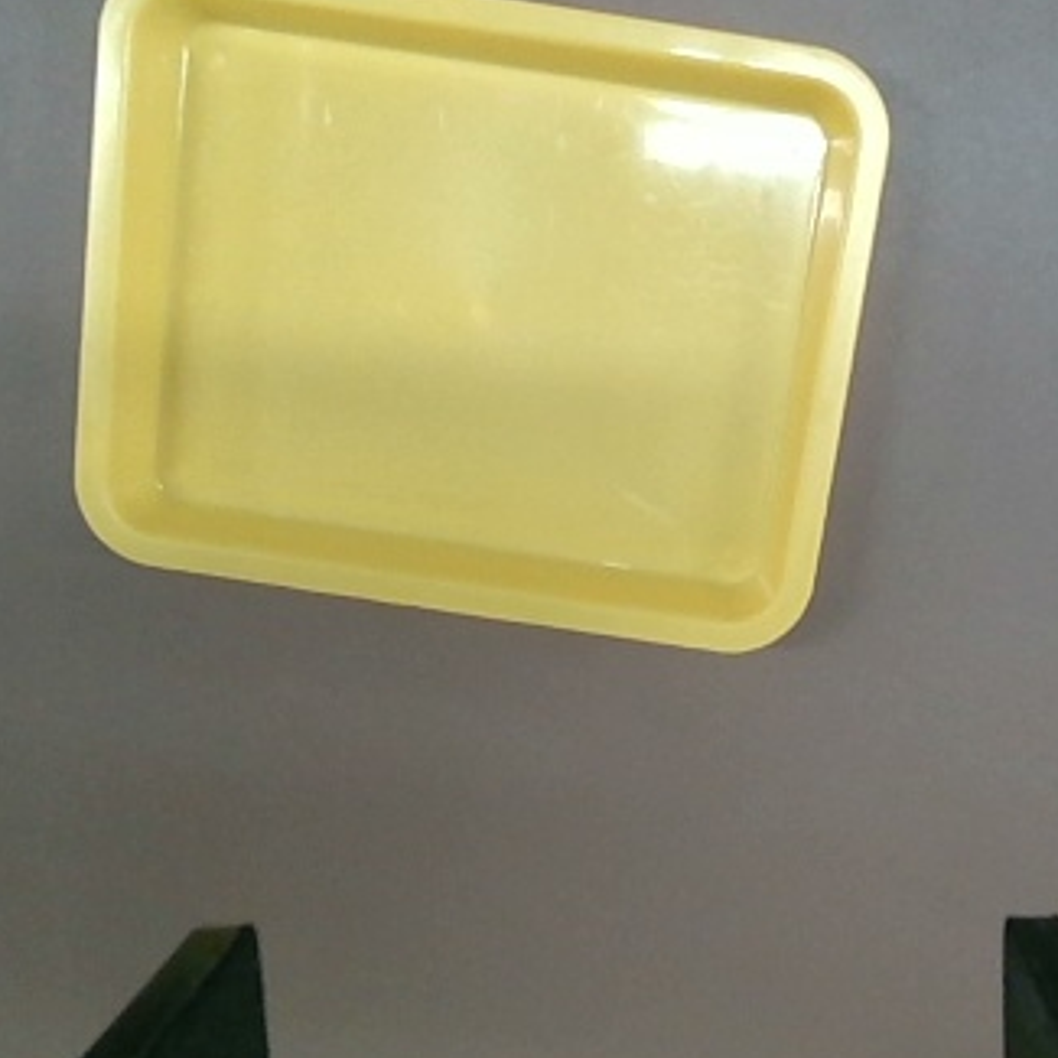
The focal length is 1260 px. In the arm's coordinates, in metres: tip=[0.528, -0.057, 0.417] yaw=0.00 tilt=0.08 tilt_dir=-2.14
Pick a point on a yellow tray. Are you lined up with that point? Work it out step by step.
Yellow tray: at (483, 301)
Spot straight below the gripper: (723, 448)
Gap right in the image ≈ -0.107 m
Gap up in the image ≈ 0.067 m
Image right, in the arm's axes = (cos(yaw), sin(yaw)) = (cos(0.00), sin(0.00)) = (1.000, 0.000)
Image up, in the arm's axes = (-sin(yaw), cos(yaw)) = (0.000, 1.000)
Move = gap right × image right + gap up × image up = -0.107 × (1.000, 0.000) + 0.067 × (0.000, 1.000) = (-0.107, 0.067) m
Goal = tip + move = (0.528, -0.057) + (-0.107, 0.067) = (0.421, 0.010) m
Length of the move = √((-0.107)² + 0.067²) = 0.126 m
Lined up (within 0.02 m)? 0.126 ≥ 0.02, so no
